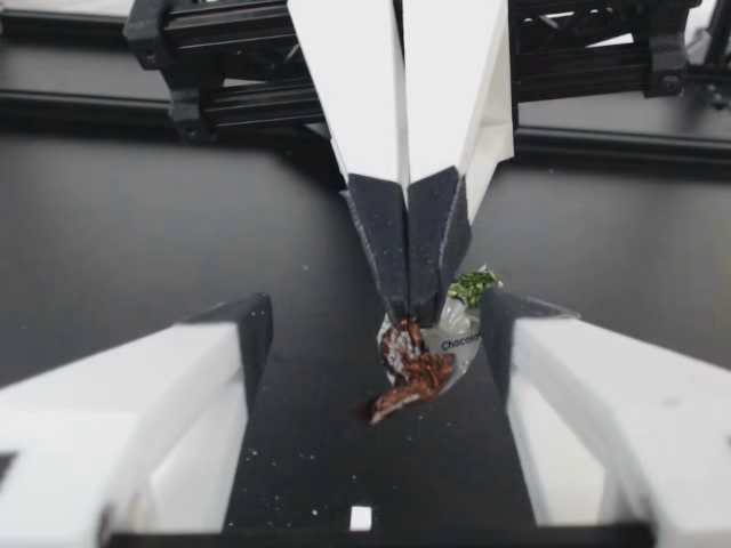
Euclidean the spot at pixel (601, 298)–the candy at (420, 357): 31.6 centimetres.
the spot at pixel (601, 298) camera depth: 45.3 centimetres.
range to the spot at pixel (299, 186): 53.5 centimetres.
further back: the spot at pixel (562, 150) or the candy at (420, 357): The spot at pixel (562, 150).
depth of the spot at pixel (87, 122): 59.2 centimetres.
the spot at pixel (391, 87) distance to camera: 16.7 centimetres.
foreground pick, the spot at pixel (430, 198) vs the spot at pixel (198, 300): The spot at pixel (430, 198).
